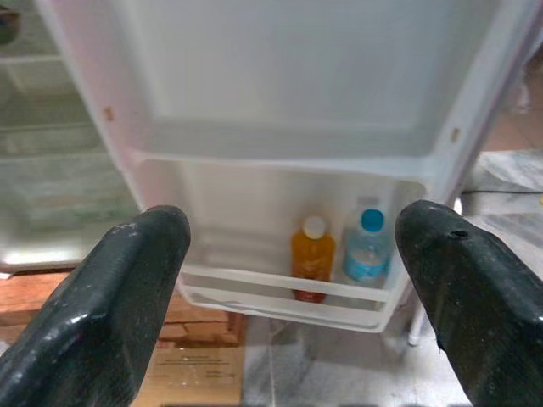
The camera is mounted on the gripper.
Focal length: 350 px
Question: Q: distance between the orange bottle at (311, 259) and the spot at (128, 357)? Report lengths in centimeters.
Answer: I get 45.6 cm.

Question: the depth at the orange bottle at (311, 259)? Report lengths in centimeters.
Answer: Somewhere near 50.9 cm.

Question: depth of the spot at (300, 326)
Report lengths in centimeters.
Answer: The camera is 84.9 cm from the spot at (300, 326).

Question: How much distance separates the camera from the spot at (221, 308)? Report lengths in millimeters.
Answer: It's roughly 596 mm from the lens.

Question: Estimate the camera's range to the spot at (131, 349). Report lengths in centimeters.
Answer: Looks like 6.5 cm.

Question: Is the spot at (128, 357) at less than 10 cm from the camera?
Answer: yes

